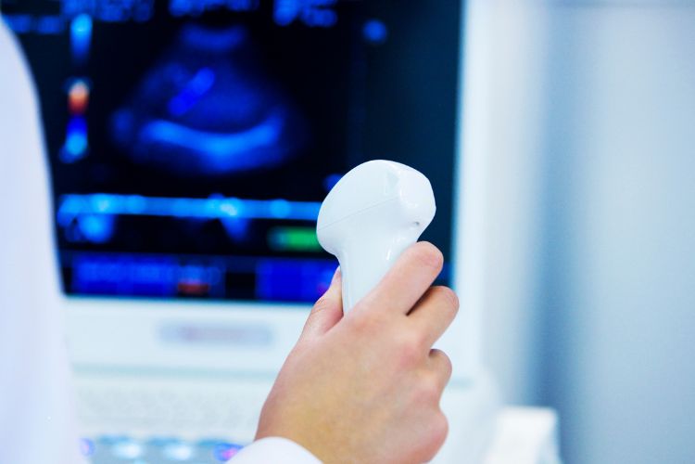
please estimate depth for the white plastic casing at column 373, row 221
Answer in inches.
I'd say 26.5 inches.

